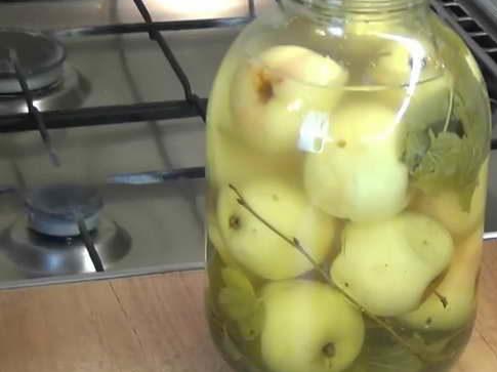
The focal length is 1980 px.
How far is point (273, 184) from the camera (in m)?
1.060
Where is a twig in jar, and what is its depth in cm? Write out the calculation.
Location: (330, 281)
Edges: (230, 187), (426, 361)
Size in pixels = √((426 - 230)² + (361 - 187)²) = 262 px
Actual size ≈ 14.2 cm
Depth = focal length × actual size / size in pixels = 1980 × 14.2 / 262 = 107.3 cm
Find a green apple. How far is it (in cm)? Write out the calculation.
Location: (391, 261)
Edges: (338, 285), (450, 236)
Size in pixels = √((450 - 338)² + (285 - 236)²) = 122 px
Actual size ≈ 6.5 cm
Depth = focal length × actual size / size in pixels = 1980 × 6.5 / 122 = 105.5 cm
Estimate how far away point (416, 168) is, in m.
1.050
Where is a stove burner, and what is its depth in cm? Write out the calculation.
Location: (63, 209)
Edges: (27, 213), (101, 205)
Size in pixels = √((101 - 27)² + (213 - 205)²) = 74 px
Actual size ≈ 5.2 cm
Depth = focal length × actual size / size in pixels = 1980 × 5.2 / 74 = 139.1 cm
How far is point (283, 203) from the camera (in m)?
1.057
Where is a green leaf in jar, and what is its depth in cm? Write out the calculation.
Location: (447, 152)
Edges: (438, 193), (459, 96)
Size in pixels = √((459 - 438)² + (193 - 96)²) = 99 px
Actual size ≈ 5.3 cm
Depth = focal length × actual size / size in pixels = 1980 × 5.3 / 99 = 106.0 cm
